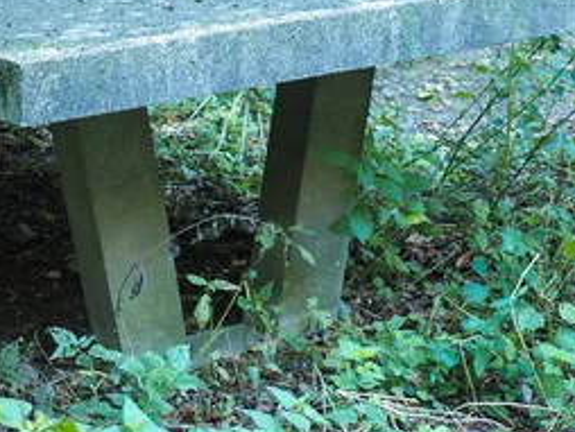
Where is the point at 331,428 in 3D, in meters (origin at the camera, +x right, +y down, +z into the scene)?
(0.10, 0.47, 4.00)

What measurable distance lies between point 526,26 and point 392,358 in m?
0.86

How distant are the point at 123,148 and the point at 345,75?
695mm

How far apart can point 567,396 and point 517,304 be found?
1.23 feet

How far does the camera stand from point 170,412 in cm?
404

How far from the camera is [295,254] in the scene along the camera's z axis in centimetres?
456

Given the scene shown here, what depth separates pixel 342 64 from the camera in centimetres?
380

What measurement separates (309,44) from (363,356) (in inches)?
27.9

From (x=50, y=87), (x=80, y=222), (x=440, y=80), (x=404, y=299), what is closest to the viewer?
(x=50, y=87)

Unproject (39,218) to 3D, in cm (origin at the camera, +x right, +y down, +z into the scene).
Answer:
(-80, 1, 567)

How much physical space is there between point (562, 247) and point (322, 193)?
0.65m

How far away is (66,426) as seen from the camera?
8.07ft

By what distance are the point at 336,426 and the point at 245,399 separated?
0.27 m

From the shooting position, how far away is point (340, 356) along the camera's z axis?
4.23 metres

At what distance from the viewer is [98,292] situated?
13.6 feet

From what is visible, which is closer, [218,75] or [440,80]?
[218,75]

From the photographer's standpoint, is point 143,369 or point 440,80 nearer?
point 143,369

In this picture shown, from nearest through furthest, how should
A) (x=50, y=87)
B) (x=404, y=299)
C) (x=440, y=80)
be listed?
(x=50, y=87), (x=404, y=299), (x=440, y=80)

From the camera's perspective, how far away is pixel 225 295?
4.92m

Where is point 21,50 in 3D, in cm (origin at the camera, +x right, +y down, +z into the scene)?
(-52, -32, 340)

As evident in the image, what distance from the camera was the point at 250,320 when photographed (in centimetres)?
450

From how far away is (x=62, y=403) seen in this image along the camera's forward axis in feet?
13.3

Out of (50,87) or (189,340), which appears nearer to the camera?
(50,87)
